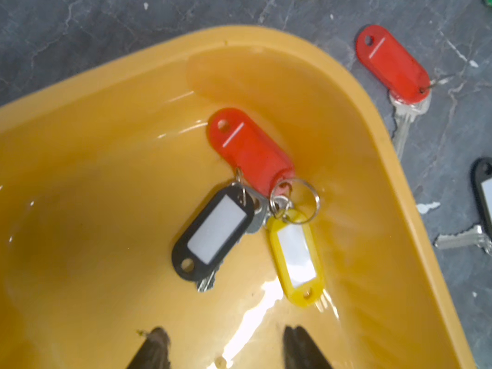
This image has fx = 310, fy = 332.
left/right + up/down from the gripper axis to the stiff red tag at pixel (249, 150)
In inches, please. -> Right: 0.4 inches, up: 1.0 inches
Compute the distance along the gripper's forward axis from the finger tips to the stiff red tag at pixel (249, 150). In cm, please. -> Roughly 7.5 centimeters
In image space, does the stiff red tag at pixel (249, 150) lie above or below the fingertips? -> Above
